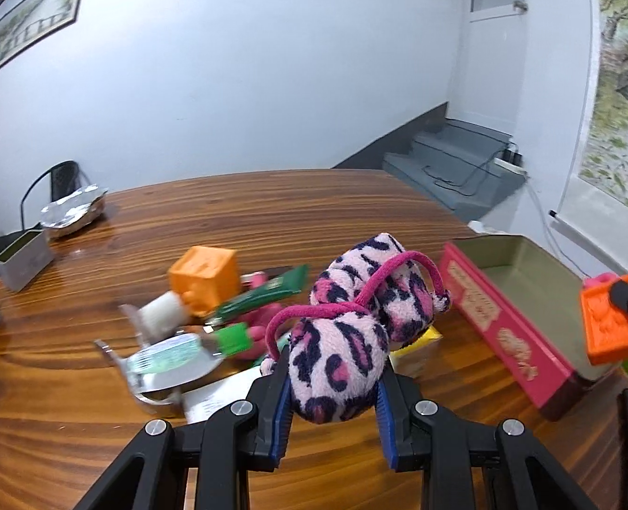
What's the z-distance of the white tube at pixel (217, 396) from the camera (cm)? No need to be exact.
Looks like 19 cm.
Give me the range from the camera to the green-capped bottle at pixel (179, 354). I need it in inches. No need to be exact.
Around 7 in.
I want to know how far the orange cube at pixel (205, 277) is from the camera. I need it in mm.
Somewhere near 256 mm.
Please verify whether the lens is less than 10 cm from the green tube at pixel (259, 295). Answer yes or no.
No
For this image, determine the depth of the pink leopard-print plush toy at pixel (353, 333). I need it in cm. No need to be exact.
Around 9 cm.
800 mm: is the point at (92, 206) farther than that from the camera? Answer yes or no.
No
